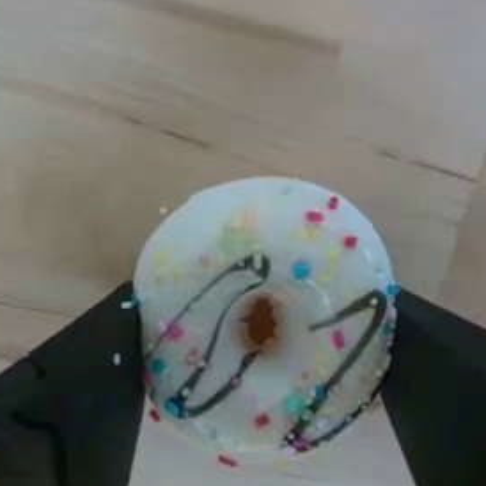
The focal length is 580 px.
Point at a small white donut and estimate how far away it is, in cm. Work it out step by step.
Pixel: (266, 288)
Endpoints: (251, 178), (288, 456)
Size in pixels = sqrt((288 - 251)^2 + (456 - 178)^2) = 280 px
Real size ≈ 4.6 cm
Depth = focal length * real size / size in pixels = 580 * 4.6 / 280 = 9.5 cm
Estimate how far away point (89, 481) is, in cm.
6.9
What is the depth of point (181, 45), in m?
0.11
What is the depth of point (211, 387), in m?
0.09
